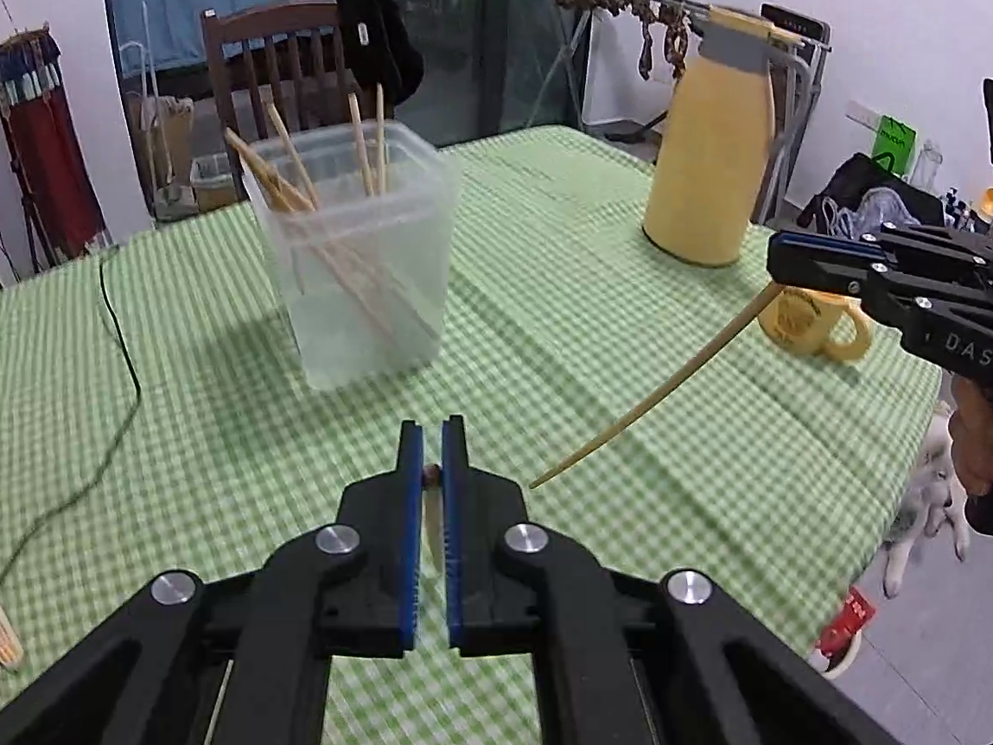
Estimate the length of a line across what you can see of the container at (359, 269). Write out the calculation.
Physical span: about 22.6 cm
Edge pixels: (338, 126), (400, 370)
Span in the image = sqrt((400 - 338)^2 + (370 - 126)^2) = 252 px
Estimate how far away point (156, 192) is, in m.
2.099
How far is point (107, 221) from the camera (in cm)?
171.8
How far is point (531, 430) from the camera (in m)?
0.420
